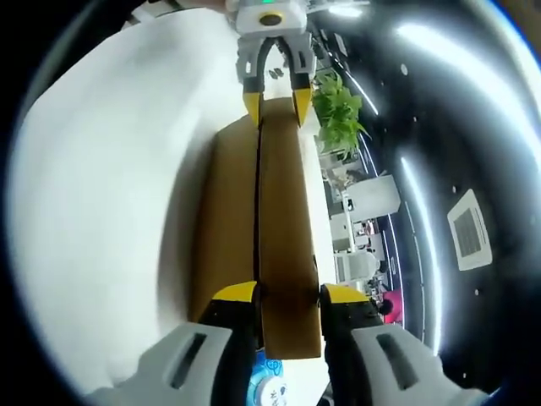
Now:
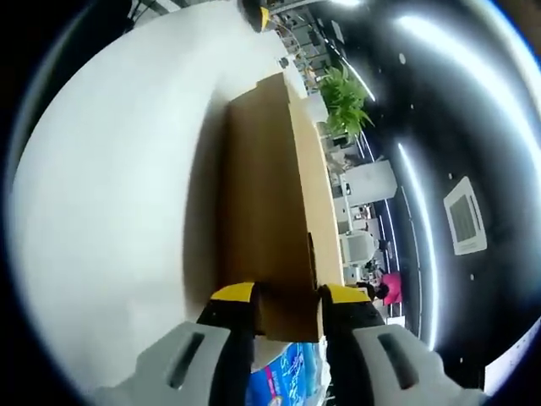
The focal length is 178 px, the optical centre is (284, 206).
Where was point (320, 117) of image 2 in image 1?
[313, 130]
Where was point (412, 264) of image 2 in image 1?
[416, 279]
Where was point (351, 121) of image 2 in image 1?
[345, 133]
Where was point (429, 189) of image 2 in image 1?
[433, 202]
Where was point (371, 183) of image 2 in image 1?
[374, 198]
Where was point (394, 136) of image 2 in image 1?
[397, 150]
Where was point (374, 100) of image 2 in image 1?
[377, 113]
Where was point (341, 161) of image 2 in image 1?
[342, 177]
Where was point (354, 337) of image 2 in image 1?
on the gripper
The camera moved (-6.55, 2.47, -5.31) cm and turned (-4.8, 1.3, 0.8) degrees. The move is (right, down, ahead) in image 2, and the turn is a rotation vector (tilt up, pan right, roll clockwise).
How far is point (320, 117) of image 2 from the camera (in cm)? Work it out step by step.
Same point in image 1: (313, 130)
Lens distortion: too large to triangulate
Depth by eye: about 71.8 cm
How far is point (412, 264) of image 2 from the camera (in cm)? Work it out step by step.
Same point in image 1: (416, 279)
Lens distortion: too large to triangulate
Depth by eye: about 352.0 cm
